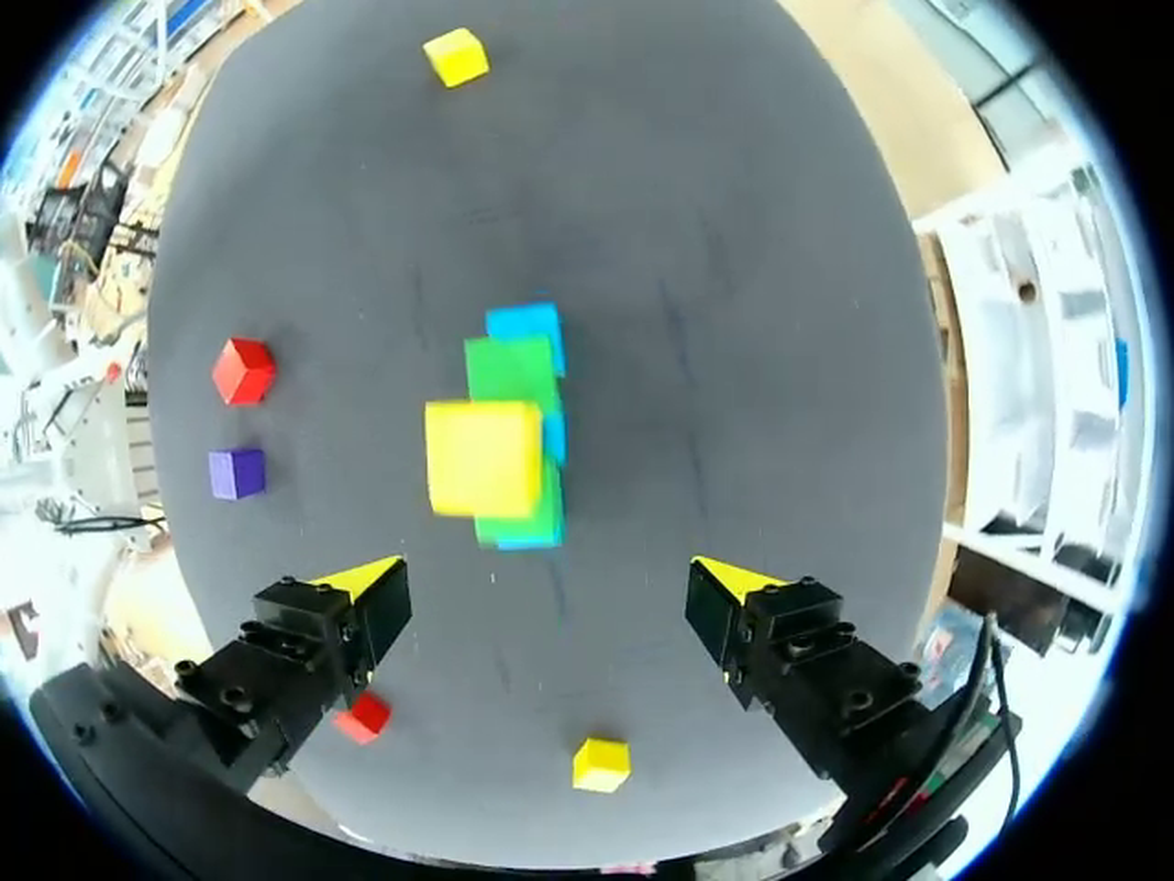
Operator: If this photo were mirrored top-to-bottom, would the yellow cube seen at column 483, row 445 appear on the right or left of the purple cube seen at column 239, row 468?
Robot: right
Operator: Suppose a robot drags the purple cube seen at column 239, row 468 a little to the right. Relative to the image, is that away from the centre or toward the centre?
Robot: toward the centre
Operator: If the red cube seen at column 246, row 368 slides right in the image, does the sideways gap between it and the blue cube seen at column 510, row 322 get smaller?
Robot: yes
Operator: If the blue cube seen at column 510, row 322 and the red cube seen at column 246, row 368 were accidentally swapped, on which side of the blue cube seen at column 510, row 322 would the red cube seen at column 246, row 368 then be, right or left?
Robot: right
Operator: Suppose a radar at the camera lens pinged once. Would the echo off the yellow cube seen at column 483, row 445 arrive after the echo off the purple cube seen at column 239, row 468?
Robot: no
